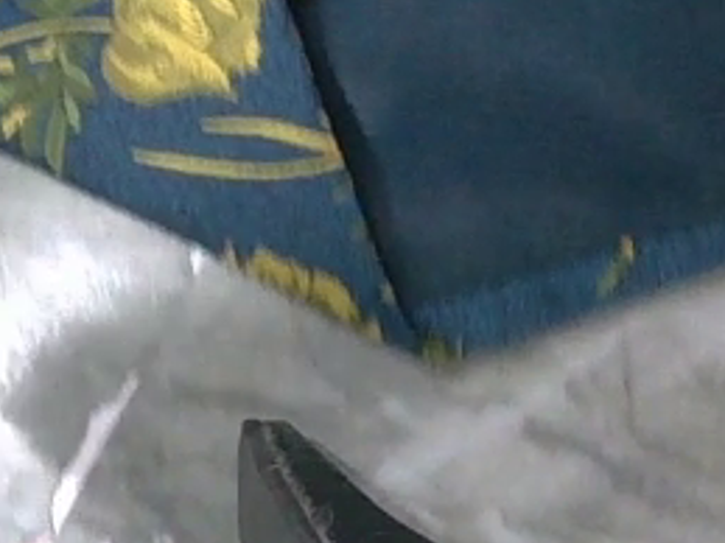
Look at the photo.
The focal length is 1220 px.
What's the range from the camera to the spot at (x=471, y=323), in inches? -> It's about 5.7 inches away.
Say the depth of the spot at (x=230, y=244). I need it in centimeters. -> Close to 14.6 centimeters.
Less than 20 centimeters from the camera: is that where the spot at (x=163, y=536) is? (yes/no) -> yes
